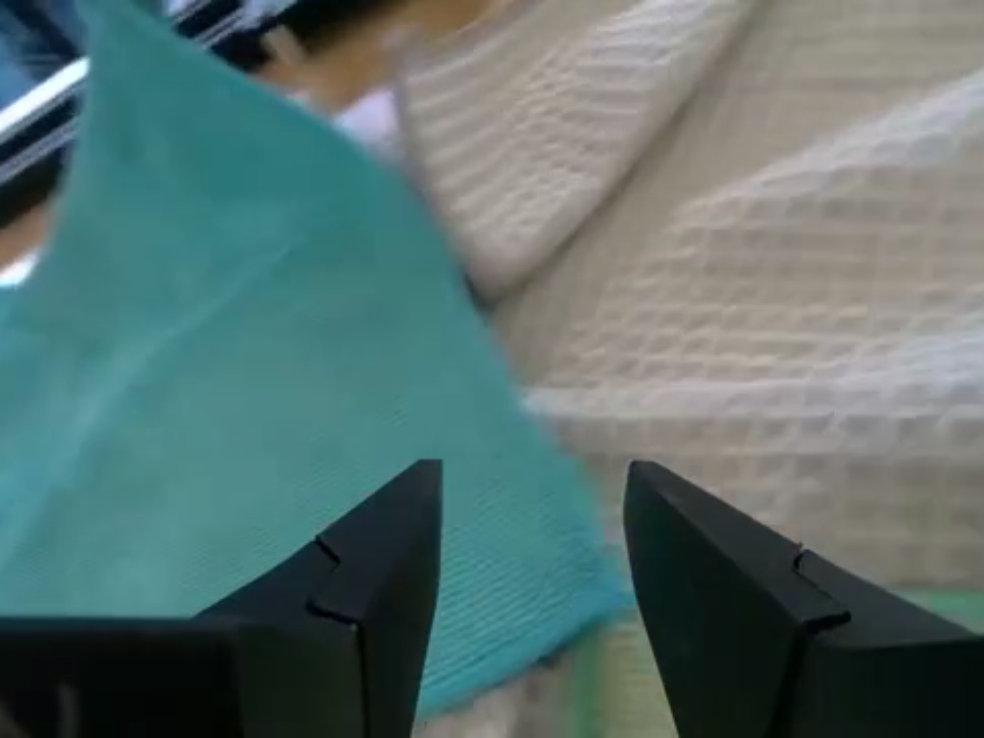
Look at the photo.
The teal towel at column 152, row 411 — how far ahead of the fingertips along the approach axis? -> It's 0.105 m.
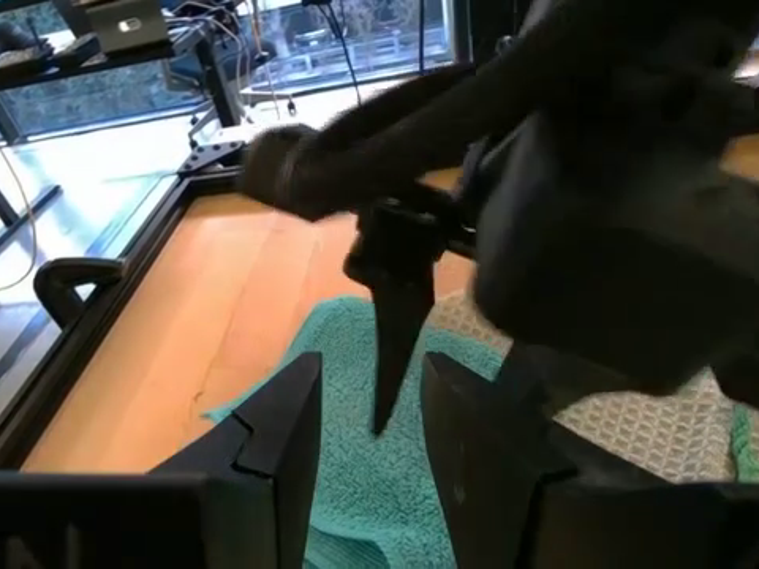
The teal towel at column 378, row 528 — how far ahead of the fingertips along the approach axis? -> It's 0.082 m.
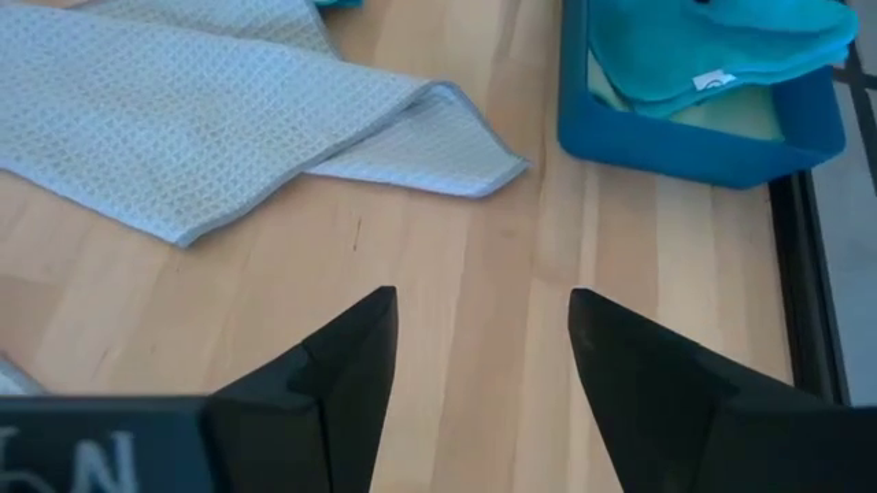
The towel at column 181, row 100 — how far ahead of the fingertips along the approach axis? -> It's 0.229 m.
